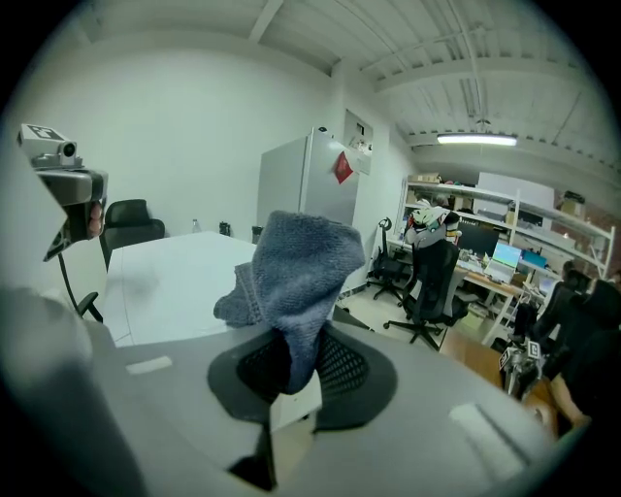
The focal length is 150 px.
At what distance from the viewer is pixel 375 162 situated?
1.533m

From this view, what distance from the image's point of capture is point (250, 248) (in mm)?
348

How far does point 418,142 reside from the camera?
84.33 inches

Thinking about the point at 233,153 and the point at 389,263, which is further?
the point at 389,263

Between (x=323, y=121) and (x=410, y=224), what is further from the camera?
(x=323, y=121)

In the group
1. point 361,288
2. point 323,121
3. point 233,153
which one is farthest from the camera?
point 361,288

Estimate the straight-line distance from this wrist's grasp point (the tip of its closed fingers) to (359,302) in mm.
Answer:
1996

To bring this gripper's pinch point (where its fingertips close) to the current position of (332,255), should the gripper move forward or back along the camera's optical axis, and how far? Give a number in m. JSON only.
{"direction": "back", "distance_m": 0.026}

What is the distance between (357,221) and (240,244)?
4.830 ft

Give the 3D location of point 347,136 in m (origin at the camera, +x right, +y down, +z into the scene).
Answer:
(0.373, -1.081, 1.211)

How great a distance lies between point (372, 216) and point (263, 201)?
1.373m

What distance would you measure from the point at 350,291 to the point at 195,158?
2.209m

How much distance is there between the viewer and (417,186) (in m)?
2.319

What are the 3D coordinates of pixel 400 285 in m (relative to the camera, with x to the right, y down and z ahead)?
(1.424, 0.615, 2.054)

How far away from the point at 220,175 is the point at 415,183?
3011 millimetres

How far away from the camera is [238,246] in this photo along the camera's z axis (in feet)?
1.167

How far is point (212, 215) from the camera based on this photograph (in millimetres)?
999

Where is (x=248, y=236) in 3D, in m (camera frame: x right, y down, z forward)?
(-0.526, -0.091, 1.212)

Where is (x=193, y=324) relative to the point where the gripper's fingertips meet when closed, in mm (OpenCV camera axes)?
(-103, 21, 1)

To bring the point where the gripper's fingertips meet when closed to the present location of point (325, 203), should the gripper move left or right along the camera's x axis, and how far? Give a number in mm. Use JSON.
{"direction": "right", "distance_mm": 96}

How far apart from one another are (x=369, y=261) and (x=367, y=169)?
1.256 metres

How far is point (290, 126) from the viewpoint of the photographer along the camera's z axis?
1114 mm

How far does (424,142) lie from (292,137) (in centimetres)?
275.5

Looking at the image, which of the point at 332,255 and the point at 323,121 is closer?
the point at 332,255

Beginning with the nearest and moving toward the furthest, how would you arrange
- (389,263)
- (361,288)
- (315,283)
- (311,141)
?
(315,283) < (311,141) < (389,263) < (361,288)

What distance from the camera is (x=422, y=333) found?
1105mm

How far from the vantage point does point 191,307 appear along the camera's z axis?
0.421 feet
